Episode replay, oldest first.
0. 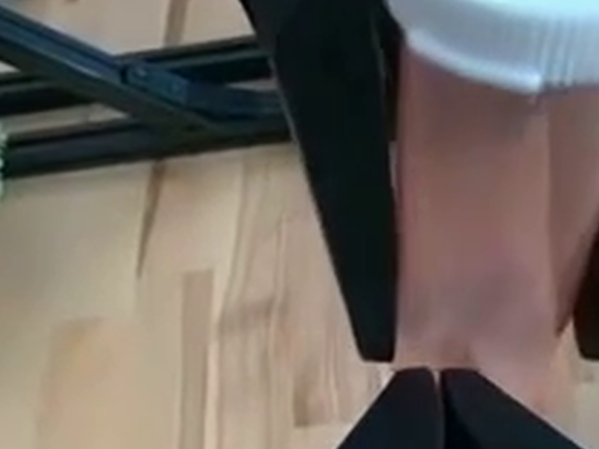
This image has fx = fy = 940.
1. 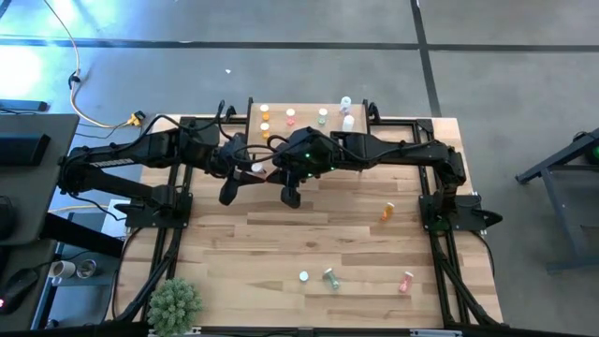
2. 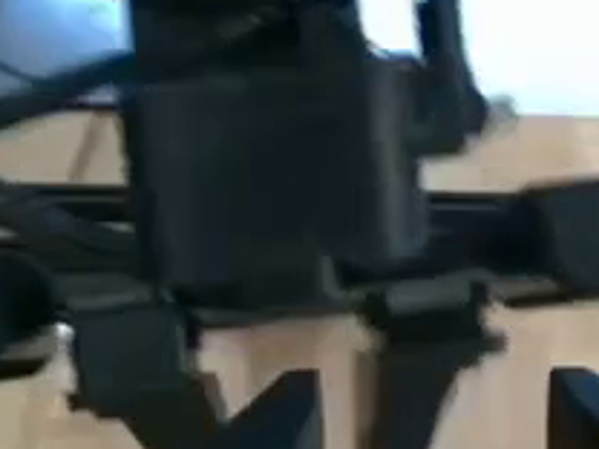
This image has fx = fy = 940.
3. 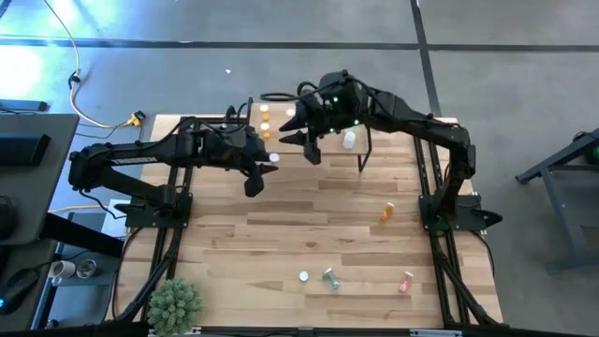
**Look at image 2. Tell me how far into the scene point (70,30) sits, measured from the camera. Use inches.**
90.9

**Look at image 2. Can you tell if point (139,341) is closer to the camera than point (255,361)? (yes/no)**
yes

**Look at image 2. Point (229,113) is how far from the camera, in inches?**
7.1

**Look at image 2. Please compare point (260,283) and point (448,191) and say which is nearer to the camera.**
point (260,283)

